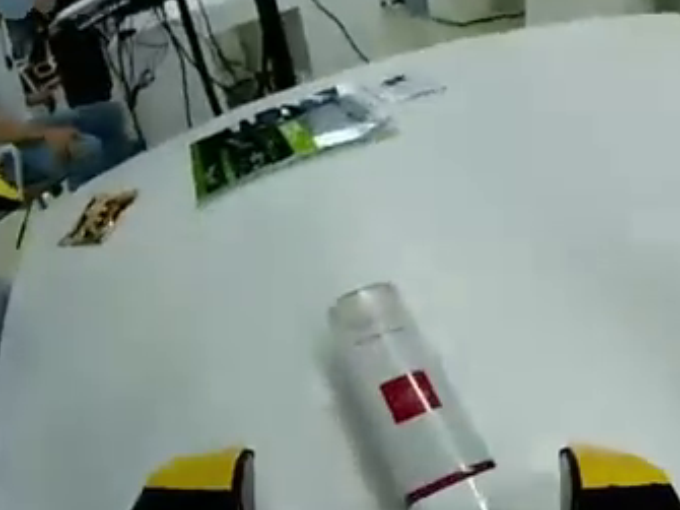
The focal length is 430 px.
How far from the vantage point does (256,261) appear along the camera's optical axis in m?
0.230

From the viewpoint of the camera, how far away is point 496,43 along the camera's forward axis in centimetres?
44.8

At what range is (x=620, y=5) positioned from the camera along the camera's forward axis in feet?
5.603

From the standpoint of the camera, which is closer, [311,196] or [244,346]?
[244,346]

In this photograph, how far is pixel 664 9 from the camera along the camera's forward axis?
69.88 inches

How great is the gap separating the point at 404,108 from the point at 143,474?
0.314 meters

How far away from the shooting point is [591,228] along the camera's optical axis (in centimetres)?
19.7

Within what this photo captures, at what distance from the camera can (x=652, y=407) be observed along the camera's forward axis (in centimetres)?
12.1

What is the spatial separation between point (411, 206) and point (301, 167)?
3.71 inches

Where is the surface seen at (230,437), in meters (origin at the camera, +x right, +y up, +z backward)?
(-0.045, -0.071, -0.155)

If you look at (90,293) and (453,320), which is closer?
(453,320)

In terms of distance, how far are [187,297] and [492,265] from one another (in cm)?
15.7

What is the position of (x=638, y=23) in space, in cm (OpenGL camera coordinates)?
(48.3, 40.4, -51.6)

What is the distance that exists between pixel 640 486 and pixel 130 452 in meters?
0.184

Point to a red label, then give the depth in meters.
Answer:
(409, 391), 0.123 meters

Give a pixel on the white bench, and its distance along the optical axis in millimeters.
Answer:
(607, 155), 242 millimeters

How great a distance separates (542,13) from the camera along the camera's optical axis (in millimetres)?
2222

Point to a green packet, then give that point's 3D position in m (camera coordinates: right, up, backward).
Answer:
[268, 141], at (-0.058, 0.090, -0.332)

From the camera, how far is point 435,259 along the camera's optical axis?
203 millimetres

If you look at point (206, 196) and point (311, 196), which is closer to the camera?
point (311, 196)
